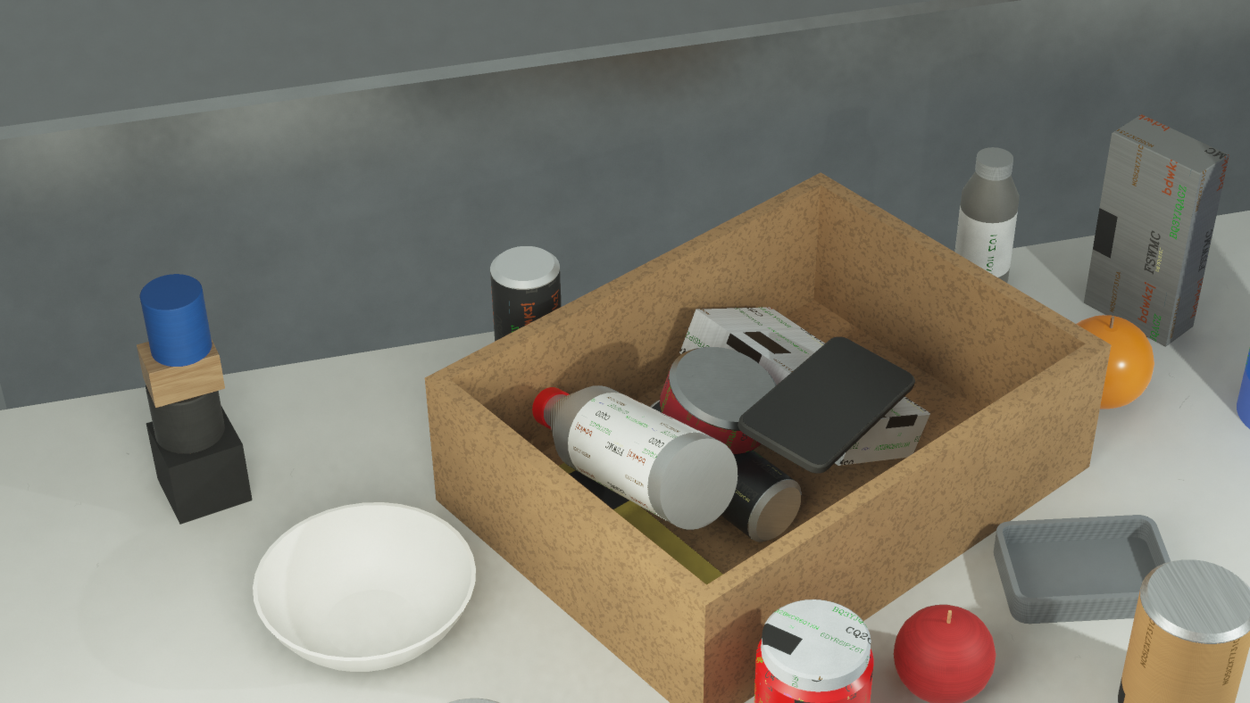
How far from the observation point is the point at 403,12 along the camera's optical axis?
3.718 metres

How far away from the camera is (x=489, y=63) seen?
1758 millimetres

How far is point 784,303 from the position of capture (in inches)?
66.84

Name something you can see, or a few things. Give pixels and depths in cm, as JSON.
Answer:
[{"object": "box", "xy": [1154, 227], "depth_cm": 162.4}, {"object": "cube", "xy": [203, 475], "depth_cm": 150.5}]

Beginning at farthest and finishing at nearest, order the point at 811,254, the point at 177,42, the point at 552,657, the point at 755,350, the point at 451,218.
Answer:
the point at 177,42
the point at 451,218
the point at 811,254
the point at 755,350
the point at 552,657

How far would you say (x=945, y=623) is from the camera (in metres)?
1.350

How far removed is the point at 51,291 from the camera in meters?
1.773

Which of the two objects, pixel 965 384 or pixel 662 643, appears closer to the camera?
pixel 662 643

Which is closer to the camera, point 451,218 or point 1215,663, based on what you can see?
point 1215,663

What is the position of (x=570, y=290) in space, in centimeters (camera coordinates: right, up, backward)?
(-5.2, 5.7, -191.2)

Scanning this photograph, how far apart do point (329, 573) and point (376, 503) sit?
60 mm

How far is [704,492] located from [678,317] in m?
0.255

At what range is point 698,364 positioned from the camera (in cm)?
149.9

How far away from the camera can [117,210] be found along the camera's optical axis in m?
1.740

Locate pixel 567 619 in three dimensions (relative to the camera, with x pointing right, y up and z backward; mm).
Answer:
(-41, -190, -1442)

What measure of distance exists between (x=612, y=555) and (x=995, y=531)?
12.65 inches

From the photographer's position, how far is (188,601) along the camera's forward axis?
145.9cm

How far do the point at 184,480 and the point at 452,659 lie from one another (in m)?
0.252
